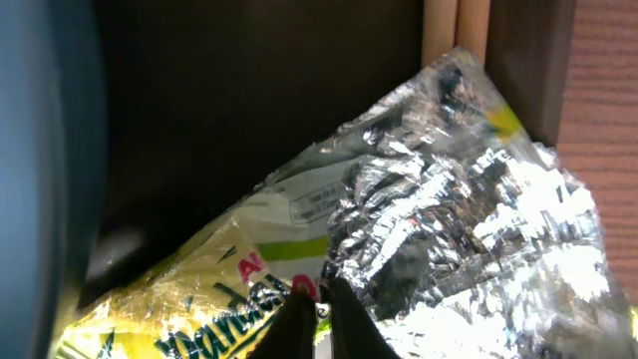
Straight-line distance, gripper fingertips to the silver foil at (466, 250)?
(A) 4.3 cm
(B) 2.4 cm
(A)

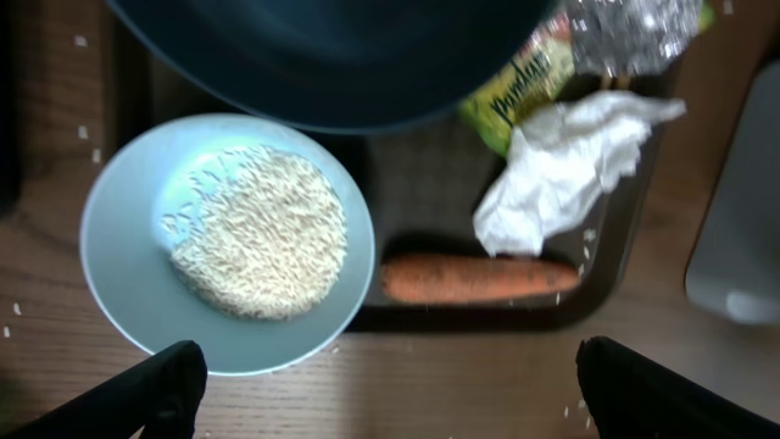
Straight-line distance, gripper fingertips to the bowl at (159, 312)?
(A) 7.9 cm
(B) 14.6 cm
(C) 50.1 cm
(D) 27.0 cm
(B)

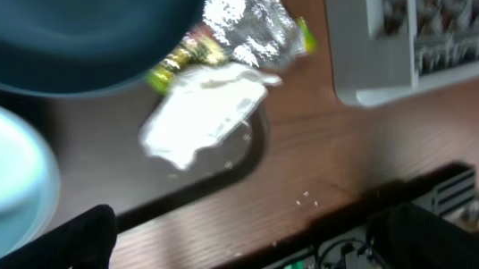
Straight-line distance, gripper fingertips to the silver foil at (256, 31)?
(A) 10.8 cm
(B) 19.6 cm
(B)

